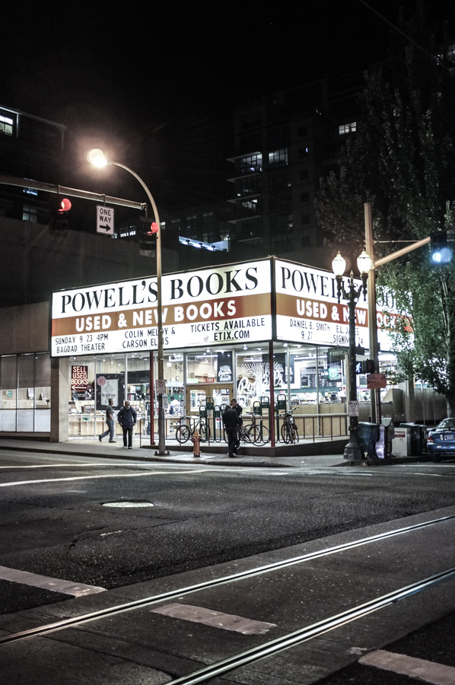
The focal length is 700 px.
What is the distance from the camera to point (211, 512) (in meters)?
11.1

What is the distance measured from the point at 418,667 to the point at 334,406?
82.4ft

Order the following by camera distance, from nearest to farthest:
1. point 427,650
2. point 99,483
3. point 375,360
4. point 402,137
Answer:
point 427,650 < point 99,483 < point 375,360 < point 402,137

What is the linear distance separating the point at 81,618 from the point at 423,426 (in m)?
22.4

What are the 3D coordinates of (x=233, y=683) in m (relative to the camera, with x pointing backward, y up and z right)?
(-4.39, -2.13, 0.04)

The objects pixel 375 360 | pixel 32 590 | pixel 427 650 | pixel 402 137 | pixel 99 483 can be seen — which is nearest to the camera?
pixel 427 650

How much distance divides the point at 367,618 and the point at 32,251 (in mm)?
35917

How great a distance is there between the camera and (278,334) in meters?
25.1

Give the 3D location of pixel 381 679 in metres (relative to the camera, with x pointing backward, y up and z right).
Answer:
(-4.42, -2.12, 0.97)

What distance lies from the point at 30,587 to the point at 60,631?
1462mm

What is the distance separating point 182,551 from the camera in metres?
8.34

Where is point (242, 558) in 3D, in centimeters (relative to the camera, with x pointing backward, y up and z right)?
(-805, -247, 17)

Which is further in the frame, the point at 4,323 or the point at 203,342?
the point at 4,323

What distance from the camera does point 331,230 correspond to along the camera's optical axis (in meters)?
36.0

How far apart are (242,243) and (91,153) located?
57955 mm

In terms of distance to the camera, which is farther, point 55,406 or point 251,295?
point 55,406

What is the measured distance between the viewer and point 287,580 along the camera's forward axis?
7.02 meters

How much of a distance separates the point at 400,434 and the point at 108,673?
72.2 ft

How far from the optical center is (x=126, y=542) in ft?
29.0

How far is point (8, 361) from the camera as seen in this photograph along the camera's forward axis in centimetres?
3422

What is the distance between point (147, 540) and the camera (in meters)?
8.94

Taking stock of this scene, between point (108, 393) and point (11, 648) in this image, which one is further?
point (108, 393)

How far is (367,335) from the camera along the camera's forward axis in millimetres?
31688
